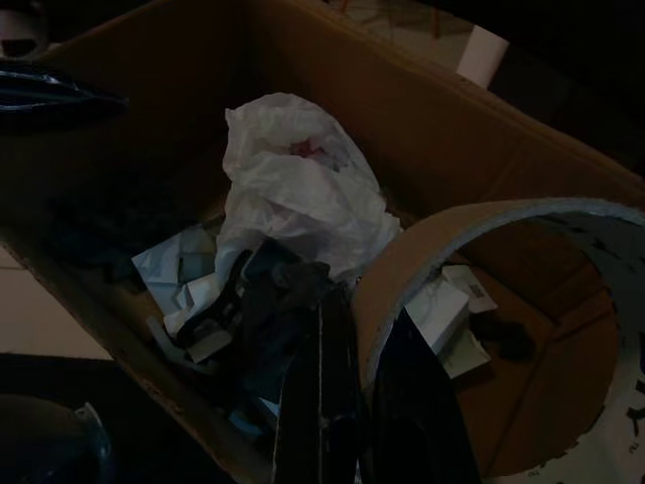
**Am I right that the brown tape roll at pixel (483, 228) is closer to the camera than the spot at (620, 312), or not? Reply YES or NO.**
YES

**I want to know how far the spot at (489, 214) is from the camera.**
Roughly 7.4 centimetres.

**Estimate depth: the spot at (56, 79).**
Estimated at 17.7 centimetres.

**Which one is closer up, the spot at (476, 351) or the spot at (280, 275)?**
The spot at (280, 275), it seems.

